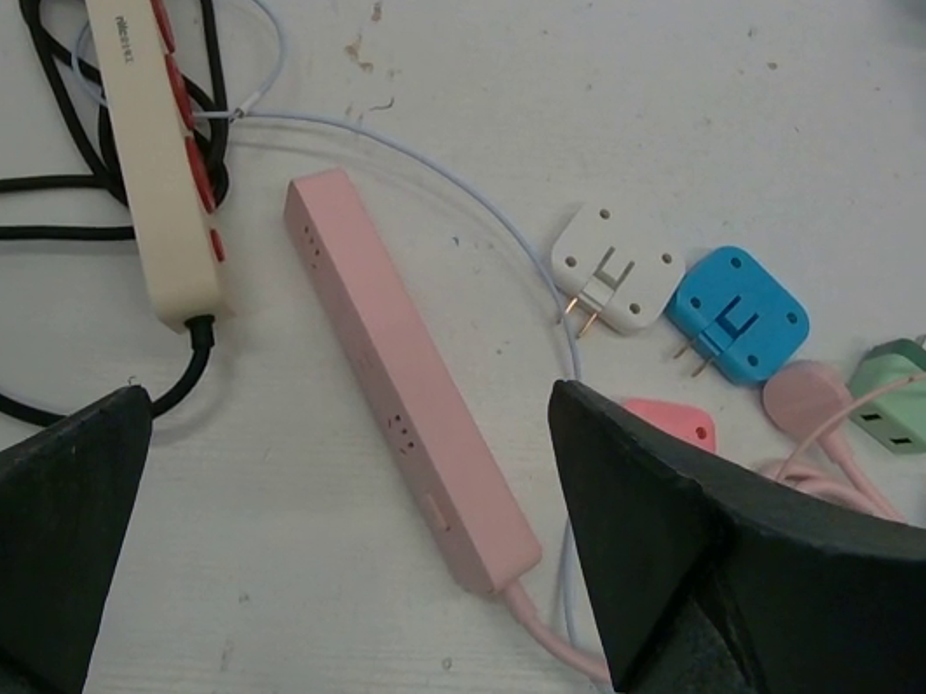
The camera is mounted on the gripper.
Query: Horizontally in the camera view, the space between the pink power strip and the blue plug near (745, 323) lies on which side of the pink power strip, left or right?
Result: Right
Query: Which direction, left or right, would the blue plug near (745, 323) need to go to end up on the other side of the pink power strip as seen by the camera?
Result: Left
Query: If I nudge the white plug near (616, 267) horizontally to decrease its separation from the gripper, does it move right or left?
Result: Left
